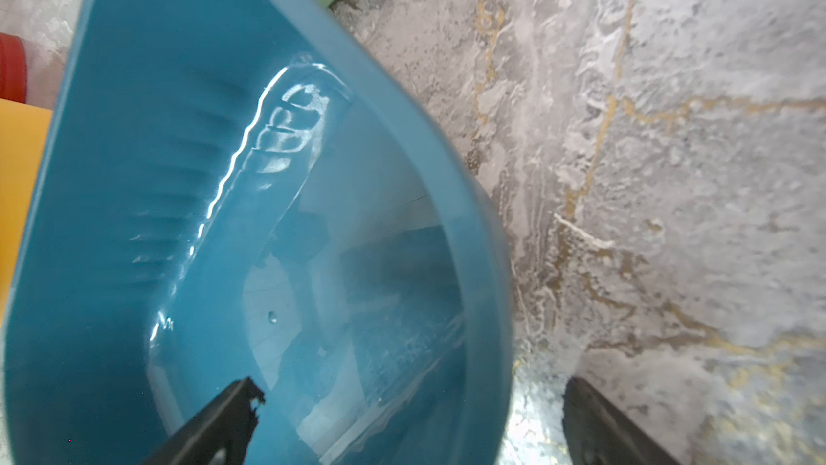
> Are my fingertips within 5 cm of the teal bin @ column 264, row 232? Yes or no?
no
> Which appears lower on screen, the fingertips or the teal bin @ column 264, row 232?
the fingertips
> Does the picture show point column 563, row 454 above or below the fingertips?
below
